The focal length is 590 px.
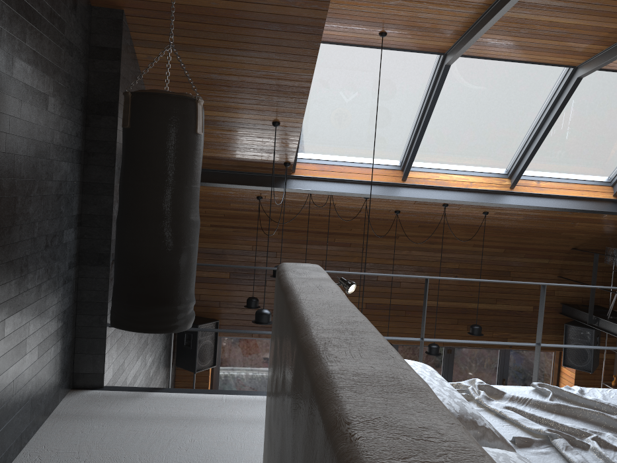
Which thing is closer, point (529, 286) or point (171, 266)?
point (171, 266)

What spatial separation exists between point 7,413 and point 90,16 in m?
2.57

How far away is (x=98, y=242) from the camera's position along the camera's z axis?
160 inches

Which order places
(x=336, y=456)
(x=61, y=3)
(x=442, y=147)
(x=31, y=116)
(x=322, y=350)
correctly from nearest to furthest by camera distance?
(x=336, y=456) → (x=322, y=350) → (x=31, y=116) → (x=61, y=3) → (x=442, y=147)

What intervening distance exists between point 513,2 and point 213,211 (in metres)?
4.84

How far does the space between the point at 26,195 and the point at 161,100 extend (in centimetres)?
83

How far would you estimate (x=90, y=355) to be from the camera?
4.13m

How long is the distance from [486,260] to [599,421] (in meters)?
6.98

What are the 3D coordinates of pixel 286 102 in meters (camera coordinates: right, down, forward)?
(-0.20, -1.12, 5.10)

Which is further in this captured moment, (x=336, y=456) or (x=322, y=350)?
(x=322, y=350)

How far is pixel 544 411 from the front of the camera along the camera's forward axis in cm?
247

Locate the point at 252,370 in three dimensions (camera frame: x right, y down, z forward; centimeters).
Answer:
(-90, 223, 945)

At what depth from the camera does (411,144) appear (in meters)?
6.47

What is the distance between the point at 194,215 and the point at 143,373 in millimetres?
3232

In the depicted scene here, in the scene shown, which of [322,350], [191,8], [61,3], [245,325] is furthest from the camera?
[245,325]

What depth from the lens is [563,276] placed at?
9353 millimetres

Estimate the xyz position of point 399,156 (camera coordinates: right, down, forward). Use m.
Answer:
(1.05, -0.87, 6.76)

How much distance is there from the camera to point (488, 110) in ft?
20.4

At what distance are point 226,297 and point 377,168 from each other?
3.37m

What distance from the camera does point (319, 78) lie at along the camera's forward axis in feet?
19.2

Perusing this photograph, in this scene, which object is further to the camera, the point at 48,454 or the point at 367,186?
the point at 367,186

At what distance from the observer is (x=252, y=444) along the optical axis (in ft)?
11.2

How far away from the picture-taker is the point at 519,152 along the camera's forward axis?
6.67 metres
